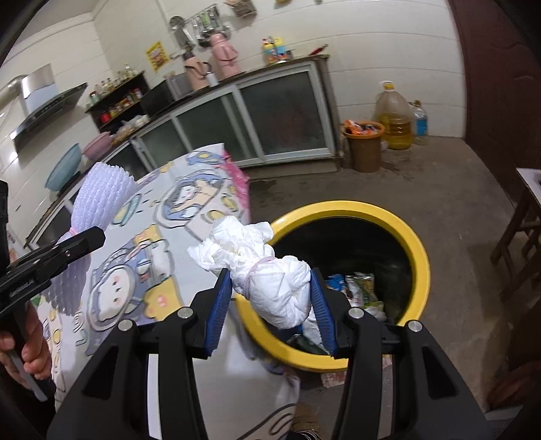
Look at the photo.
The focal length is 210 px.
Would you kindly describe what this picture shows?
A black gripper holds a crumpled white item over a yellow-rimmed black bin, beside a table with a cartoon-patterned cloth in a kitchen-like room.
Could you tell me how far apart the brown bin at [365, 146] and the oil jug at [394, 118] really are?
Approx. 440 mm
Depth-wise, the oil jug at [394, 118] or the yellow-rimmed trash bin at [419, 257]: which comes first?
The yellow-rimmed trash bin
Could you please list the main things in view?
Gripper, crumpled white item, yellow-rimmed bin, patterned tablecloth, cabinets, brown bucket, jug
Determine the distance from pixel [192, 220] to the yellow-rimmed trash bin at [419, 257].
Approx. 379 mm
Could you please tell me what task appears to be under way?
The gripper seems to be dropping a crumpled white item into a trash bin.
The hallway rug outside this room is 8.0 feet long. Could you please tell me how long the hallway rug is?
8.0 feet
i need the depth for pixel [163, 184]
Approx. 562 mm
